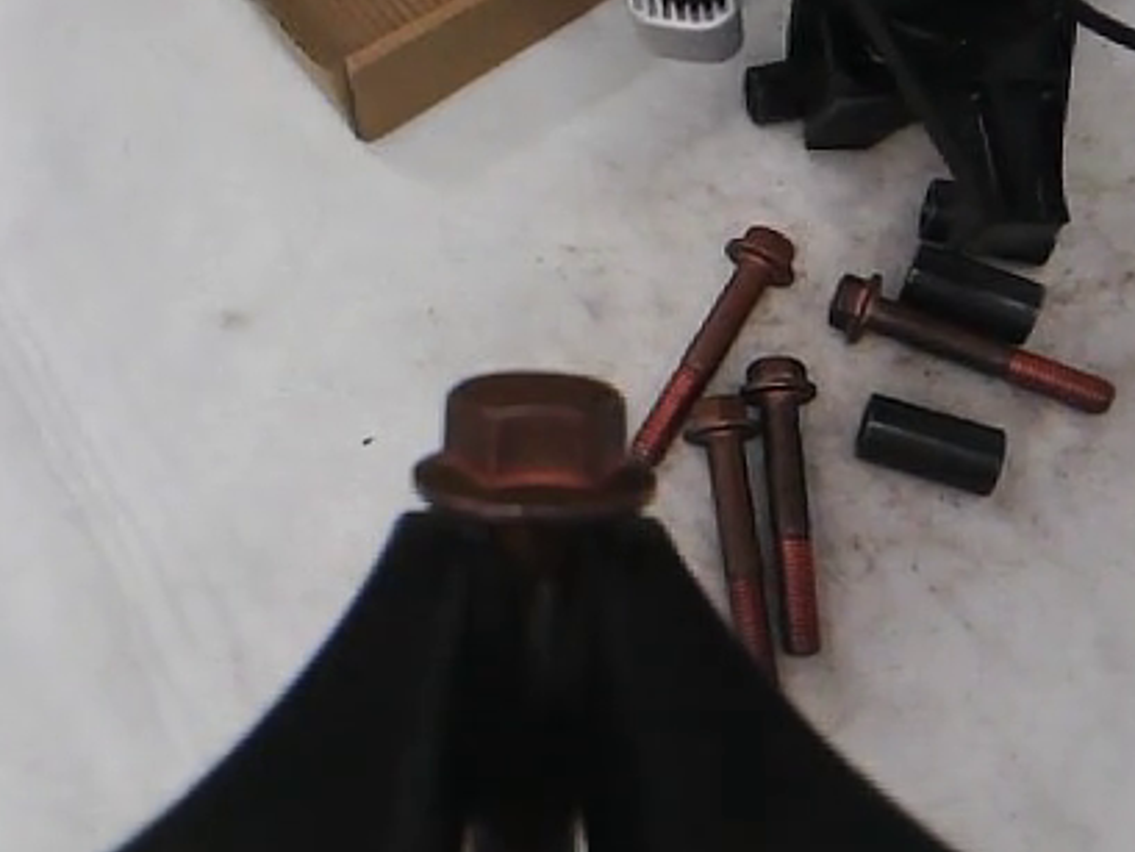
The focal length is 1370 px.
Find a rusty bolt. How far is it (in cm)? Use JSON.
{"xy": [781, 387], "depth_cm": 35.5}
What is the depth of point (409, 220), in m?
0.399
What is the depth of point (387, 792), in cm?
7.5
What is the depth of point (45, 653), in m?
0.343
